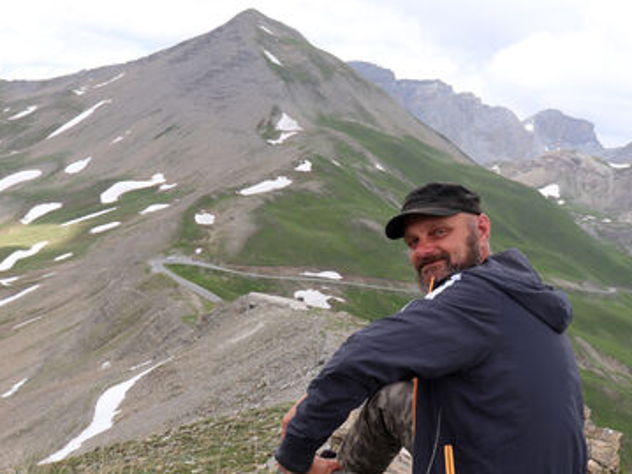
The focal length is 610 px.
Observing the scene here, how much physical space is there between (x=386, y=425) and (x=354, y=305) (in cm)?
6997

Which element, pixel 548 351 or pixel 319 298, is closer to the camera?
pixel 548 351

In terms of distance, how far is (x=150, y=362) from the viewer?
41186 mm

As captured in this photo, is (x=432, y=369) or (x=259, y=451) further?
(x=259, y=451)

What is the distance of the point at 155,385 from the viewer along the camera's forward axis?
33739 mm

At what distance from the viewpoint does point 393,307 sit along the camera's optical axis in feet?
254

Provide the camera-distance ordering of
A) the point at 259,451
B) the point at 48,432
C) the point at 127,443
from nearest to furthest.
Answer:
the point at 259,451, the point at 127,443, the point at 48,432

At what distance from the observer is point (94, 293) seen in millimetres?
67401

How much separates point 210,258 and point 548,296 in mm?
71666

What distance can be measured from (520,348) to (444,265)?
1009 mm

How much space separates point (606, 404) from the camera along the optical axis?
72.0 metres

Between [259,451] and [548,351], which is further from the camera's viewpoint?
[259,451]

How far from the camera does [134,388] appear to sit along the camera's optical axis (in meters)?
34.6

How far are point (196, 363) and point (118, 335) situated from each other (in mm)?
19257

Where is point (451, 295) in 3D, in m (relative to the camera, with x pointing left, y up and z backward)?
(-1.02, -0.45, -4.68)

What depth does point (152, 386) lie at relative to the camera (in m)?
33.7

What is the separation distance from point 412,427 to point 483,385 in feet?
3.50

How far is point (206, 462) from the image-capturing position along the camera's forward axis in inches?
533

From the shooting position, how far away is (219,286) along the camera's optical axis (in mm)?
64815

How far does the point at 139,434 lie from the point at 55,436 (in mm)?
13443

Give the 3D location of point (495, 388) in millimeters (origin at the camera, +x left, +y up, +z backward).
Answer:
(-1342, -1147, -4624)

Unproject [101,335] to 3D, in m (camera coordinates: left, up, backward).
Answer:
(18.90, -8.74, -52.04)

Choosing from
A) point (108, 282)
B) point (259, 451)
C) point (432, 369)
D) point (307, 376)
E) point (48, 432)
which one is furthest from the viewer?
point (108, 282)
